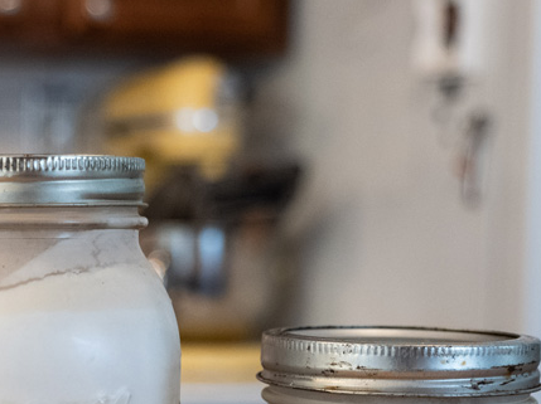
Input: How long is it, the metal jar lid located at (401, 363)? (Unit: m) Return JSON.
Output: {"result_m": 0.084}
